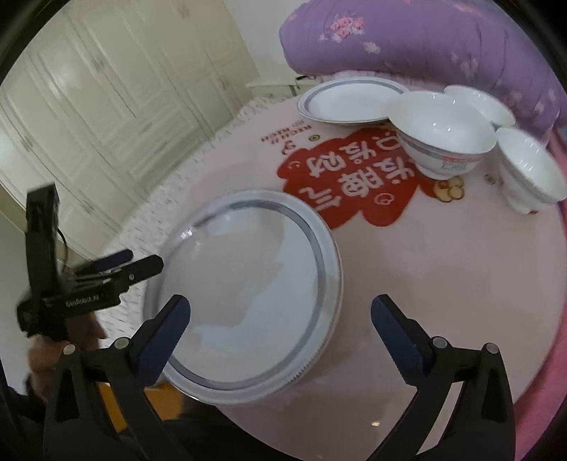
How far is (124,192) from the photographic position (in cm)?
147.3

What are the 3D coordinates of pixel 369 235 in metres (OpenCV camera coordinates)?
(0.085, 0.004, 0.193)

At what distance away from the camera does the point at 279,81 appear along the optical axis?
49.59 inches

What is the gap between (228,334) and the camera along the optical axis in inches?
6.82

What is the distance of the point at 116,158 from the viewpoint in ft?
4.282

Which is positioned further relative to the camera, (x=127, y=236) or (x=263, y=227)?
(x=127, y=236)

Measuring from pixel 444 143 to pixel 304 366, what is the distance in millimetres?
268

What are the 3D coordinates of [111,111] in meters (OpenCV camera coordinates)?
(-1.288, -0.922, 1.091)

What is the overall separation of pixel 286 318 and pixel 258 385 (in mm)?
58

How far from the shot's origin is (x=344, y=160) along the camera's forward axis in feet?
0.853

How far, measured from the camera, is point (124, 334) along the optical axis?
76.6cm

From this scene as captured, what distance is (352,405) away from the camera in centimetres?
11.8

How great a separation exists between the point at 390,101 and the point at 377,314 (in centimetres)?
22.0

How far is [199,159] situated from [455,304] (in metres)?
1.489

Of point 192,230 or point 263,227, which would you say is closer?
point 263,227

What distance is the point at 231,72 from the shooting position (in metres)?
1.601

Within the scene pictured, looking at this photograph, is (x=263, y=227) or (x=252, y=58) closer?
(x=263, y=227)
